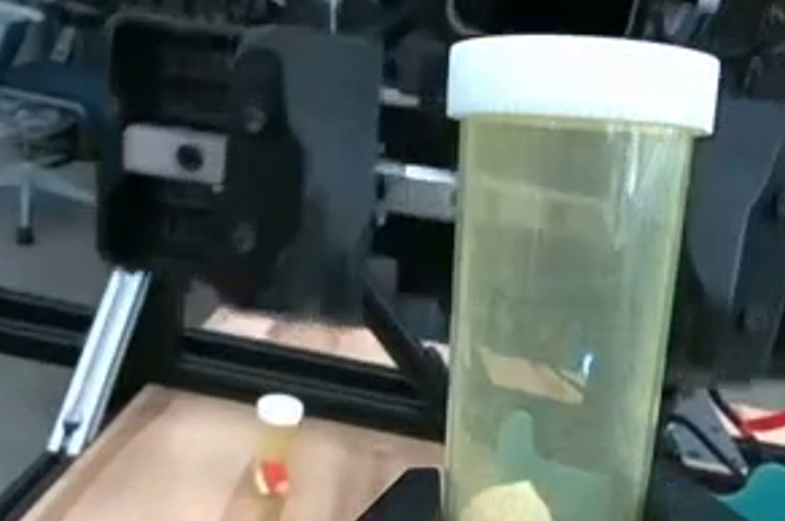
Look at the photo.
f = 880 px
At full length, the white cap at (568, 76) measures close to 1.0 inches.
